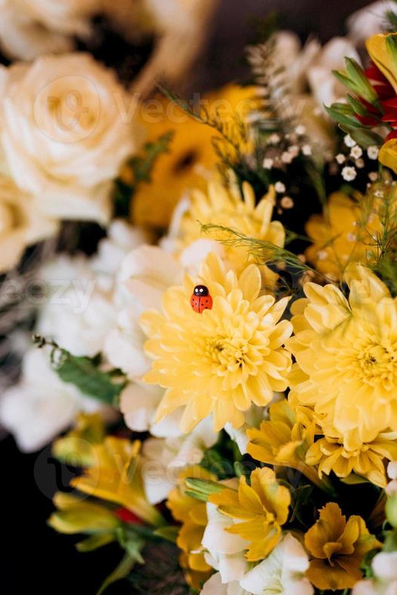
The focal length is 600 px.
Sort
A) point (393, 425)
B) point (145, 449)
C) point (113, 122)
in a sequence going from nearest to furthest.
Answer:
point (393, 425) → point (145, 449) → point (113, 122)

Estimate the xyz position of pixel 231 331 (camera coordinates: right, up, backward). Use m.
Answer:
(0.02, -0.02, -0.36)

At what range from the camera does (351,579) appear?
339 mm

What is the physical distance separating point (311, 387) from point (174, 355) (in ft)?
0.29

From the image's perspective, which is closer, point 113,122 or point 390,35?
point 390,35

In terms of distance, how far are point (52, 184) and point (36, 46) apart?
21 cm

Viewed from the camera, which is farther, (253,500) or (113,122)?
(113,122)

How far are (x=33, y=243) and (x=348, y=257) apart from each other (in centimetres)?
34

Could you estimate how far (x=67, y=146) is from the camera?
0.55 m

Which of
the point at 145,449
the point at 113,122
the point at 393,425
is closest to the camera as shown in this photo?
the point at 393,425

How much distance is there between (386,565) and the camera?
289 millimetres

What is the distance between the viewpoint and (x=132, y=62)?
711mm

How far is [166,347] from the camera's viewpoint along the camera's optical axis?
0.38m

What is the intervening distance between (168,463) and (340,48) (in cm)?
39

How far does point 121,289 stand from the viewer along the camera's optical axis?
1.60 feet

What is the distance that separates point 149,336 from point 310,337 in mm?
119

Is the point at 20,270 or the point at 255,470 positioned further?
the point at 20,270

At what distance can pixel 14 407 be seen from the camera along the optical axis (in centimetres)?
64

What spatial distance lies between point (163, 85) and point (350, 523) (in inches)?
13.1

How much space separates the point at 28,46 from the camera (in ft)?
2.19

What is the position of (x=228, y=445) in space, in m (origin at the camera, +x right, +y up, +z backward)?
(0.02, -0.11, -0.45)

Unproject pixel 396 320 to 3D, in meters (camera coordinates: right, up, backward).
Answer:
(0.11, -0.01, -0.32)

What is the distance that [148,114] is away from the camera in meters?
0.67
